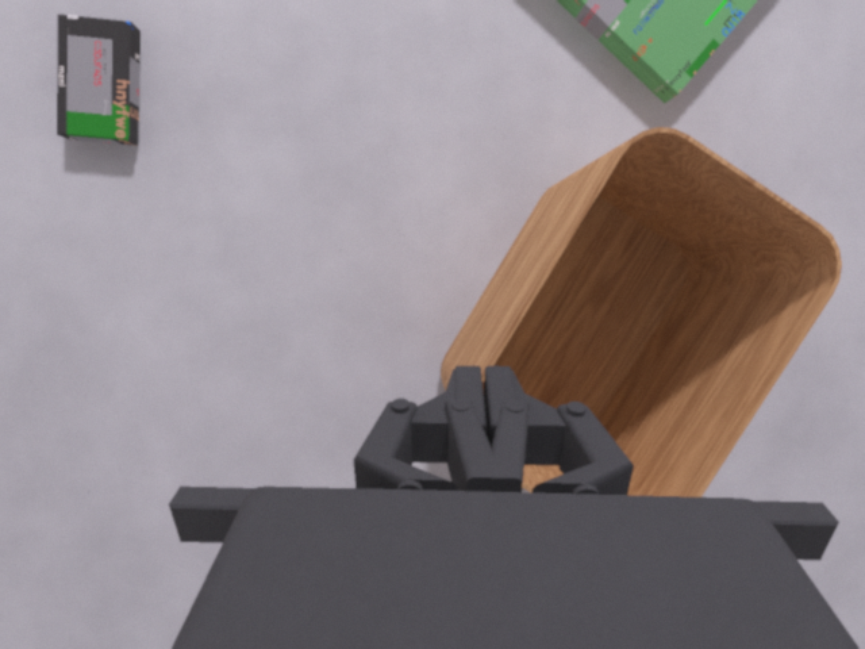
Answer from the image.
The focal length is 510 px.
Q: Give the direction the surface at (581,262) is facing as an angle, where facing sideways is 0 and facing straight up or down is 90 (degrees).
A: 90
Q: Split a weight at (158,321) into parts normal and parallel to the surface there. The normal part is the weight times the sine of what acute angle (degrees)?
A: 90
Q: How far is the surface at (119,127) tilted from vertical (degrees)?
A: 89
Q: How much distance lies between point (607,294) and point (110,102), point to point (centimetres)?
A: 26.8
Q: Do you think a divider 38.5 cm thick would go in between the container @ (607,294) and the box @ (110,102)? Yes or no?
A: no
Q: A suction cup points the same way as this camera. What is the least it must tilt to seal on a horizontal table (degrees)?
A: 6
